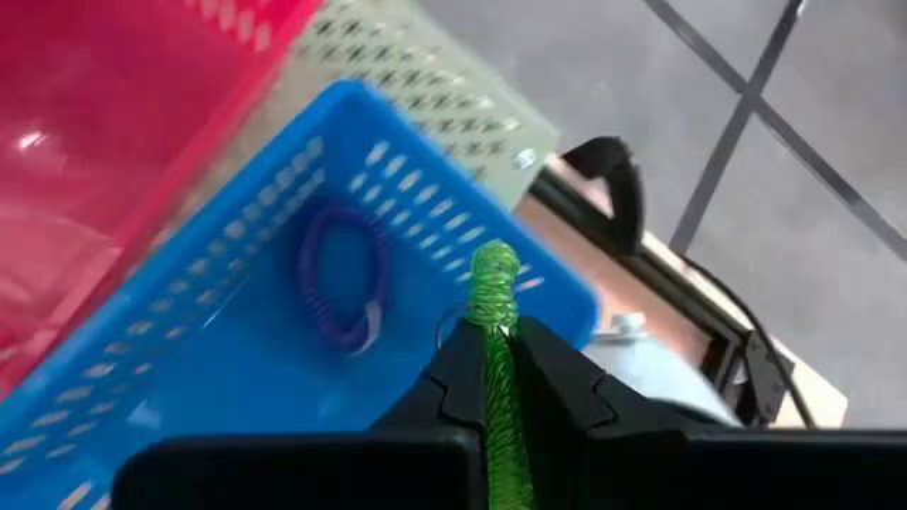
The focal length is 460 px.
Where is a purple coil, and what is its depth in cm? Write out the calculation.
Pixel: (355, 337)
Endpoints: (342, 207), (342, 349)
Span in the image = 349 − 207 = 142 px
Physical span ≈ 5.3 cm
Distance from the camera = focal length × physical span ÷ span in the image = 460 × 5.3 ÷ 142 = 17.2 cm
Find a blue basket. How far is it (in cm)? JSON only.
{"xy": [200, 359], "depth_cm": 15.3}
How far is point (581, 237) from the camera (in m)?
0.38
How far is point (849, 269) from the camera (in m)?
1.57
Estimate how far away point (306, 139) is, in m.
0.13
